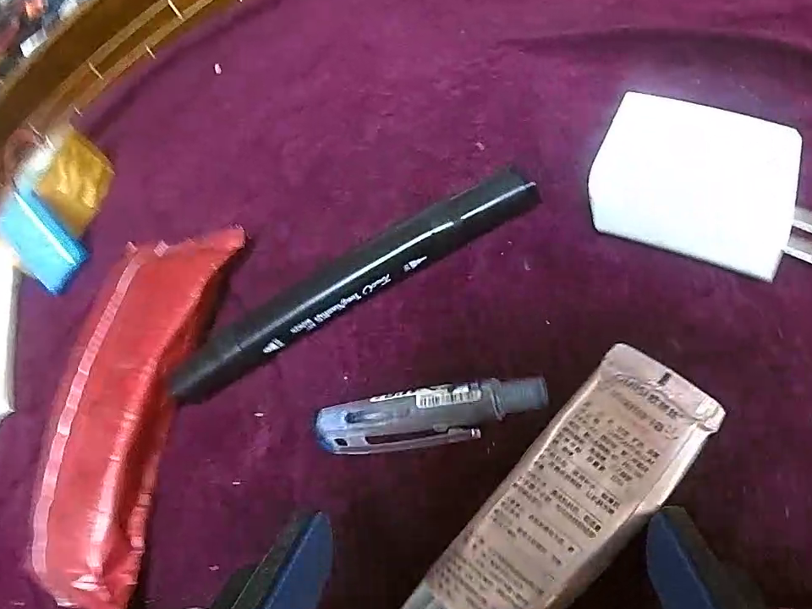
[request] Which has the larger distance to the camera, the tan tube or the red packet?
[reply] The red packet
[request] To grasp the blue pen, what opening width is needed? I need it in m.
[reply] 0.017 metres
[request] The white charger or the black marker: which one is farther away from the camera?
[reply] The black marker
